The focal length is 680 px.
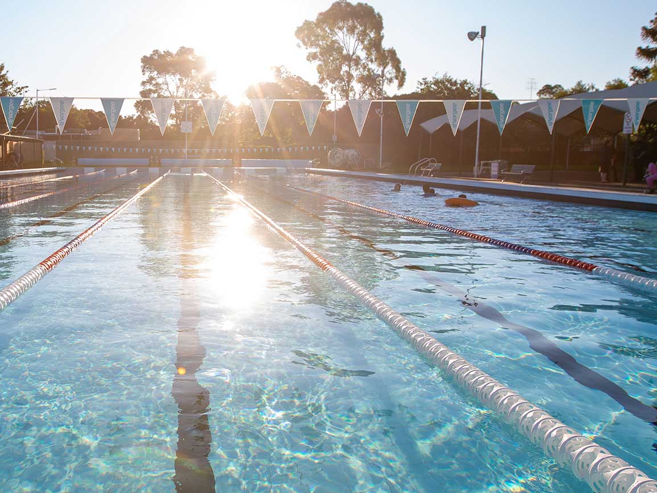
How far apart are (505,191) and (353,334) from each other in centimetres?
1367

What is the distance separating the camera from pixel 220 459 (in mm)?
2398

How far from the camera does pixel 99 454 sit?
2.35 metres

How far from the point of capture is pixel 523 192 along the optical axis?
16448 mm

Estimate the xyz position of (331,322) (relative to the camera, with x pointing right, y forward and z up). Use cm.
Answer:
(0, 431, -47)

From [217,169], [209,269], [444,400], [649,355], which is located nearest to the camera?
[444,400]

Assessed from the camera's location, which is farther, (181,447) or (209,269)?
(209,269)

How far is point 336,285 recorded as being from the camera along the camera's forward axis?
215 inches

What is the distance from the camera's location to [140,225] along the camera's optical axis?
914cm

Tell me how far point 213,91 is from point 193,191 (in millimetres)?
51948

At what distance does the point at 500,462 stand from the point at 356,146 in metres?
36.6

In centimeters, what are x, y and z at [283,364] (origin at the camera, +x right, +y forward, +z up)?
(-24, 342, -59)

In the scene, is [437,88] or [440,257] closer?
[440,257]

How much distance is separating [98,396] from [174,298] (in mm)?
1852

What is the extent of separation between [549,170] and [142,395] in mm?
26169

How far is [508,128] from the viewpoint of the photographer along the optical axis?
32.3 metres

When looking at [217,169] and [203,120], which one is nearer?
[217,169]

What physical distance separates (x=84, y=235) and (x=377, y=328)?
4873mm

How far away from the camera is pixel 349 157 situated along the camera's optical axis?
33.9m

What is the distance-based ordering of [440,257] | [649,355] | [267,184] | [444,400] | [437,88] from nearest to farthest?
[444,400] → [649,355] → [440,257] → [267,184] → [437,88]

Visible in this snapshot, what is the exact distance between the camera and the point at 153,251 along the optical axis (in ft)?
22.2

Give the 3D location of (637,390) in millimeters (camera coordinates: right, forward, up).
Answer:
(1357, 3406, -652)

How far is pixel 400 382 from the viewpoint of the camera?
10.9ft
